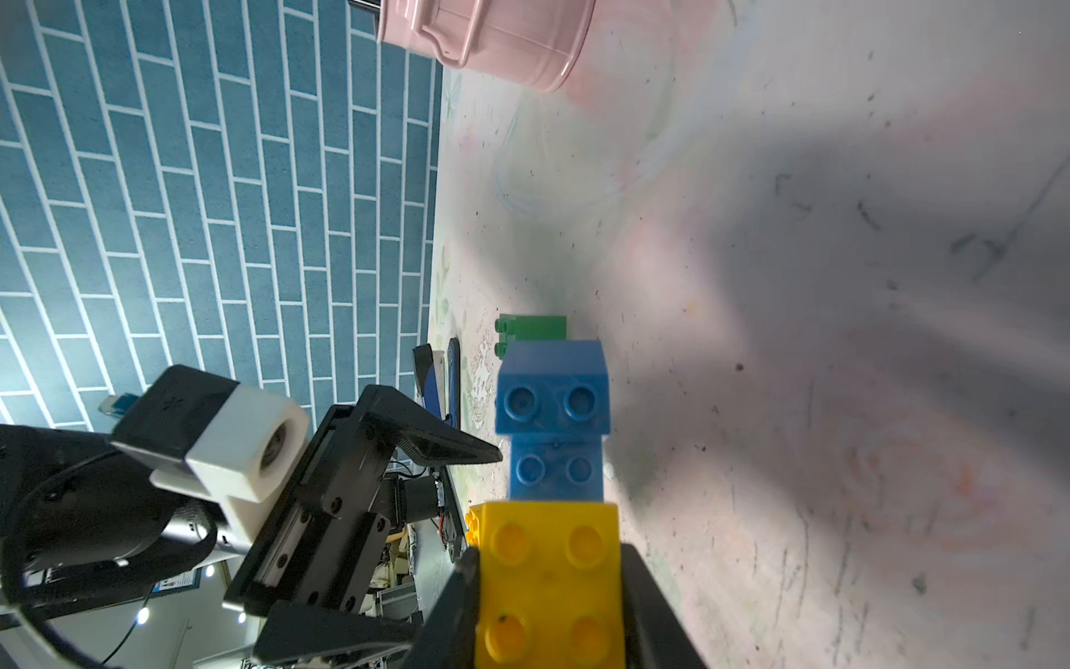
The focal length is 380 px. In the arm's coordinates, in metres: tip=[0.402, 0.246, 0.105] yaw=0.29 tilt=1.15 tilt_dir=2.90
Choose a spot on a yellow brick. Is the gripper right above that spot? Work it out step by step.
Yellow brick: at (549, 580)
Spot straight below the gripper: (772, 498)
Offset right in the image ≈ 0.014 m (measured in the arm's xy plane; from this camera angle, the point appears left of the landing spot)
Offset up in the image ≈ 0.005 m (measured in the arm's xy plane; from this camera angle, the point appears below the landing spot)
Image right, in the arm's axes = (cos(yaw), sin(yaw)) = (cos(0.29), sin(0.29)) = (0.958, 0.286)
Image up, in the arm's axes = (-sin(yaw), cos(yaw)) = (-0.286, 0.958)
Move = offset right × image right + offset up × image up = 0.014 × (0.958, 0.286) + 0.005 × (-0.286, 0.958) = (0.012, 0.009) m
Goal = tip + move = (0.402, 0.246) + (0.012, 0.009) = (0.414, 0.255) m
Length of the move = √(0.012² + 0.009²) = 0.015 m
Lined up (within 0.02 m)? 0.015 < 0.02, so yes
